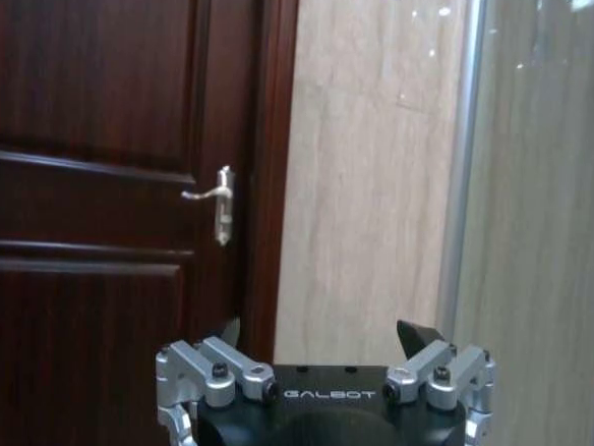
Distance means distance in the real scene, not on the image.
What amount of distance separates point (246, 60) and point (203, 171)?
23.0cm

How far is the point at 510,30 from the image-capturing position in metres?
0.84

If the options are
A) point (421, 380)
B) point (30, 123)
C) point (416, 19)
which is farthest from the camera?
point (416, 19)

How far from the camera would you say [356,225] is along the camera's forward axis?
837mm

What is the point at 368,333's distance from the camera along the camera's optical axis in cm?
86.8

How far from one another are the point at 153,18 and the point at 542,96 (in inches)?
40.11

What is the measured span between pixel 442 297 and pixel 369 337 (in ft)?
0.76

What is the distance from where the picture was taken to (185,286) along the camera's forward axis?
81.0 cm

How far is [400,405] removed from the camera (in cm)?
13.1

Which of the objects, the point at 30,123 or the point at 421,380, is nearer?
the point at 421,380

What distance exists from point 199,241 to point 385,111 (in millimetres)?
526

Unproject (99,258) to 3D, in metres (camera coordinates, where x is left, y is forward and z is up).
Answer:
(0.441, 0.744, -0.059)

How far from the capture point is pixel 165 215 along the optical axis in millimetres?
784

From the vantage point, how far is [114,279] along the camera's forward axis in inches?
29.88

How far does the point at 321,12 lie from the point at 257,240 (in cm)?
42.7

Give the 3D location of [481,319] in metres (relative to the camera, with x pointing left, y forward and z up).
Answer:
(-0.495, 0.882, -0.194)

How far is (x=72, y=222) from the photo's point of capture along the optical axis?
724 mm

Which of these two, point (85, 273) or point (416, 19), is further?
point (416, 19)

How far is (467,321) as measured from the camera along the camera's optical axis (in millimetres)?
877

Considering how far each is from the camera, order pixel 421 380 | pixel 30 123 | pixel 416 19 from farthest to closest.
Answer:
pixel 416 19 → pixel 30 123 → pixel 421 380

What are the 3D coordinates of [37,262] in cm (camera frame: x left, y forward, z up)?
(55.0, 70.7, -6.2)

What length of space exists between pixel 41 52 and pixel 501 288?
1.19 meters

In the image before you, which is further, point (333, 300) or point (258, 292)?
point (333, 300)
